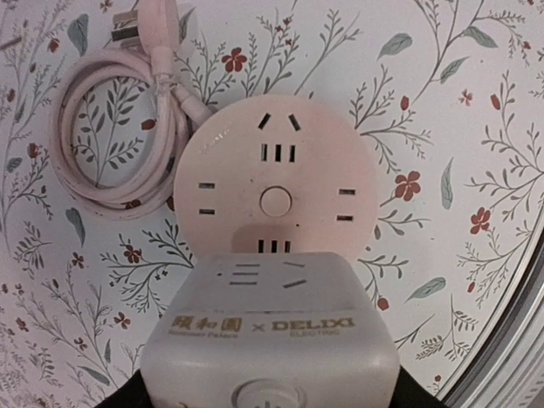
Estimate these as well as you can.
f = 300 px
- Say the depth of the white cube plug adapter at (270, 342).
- 55 mm.
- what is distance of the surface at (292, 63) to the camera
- 152 mm.
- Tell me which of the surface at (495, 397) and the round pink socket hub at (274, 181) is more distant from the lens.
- The surface at (495, 397).
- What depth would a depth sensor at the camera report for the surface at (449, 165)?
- 159 mm.
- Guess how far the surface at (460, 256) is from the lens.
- 171 mm.
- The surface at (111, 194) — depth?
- 158 mm.
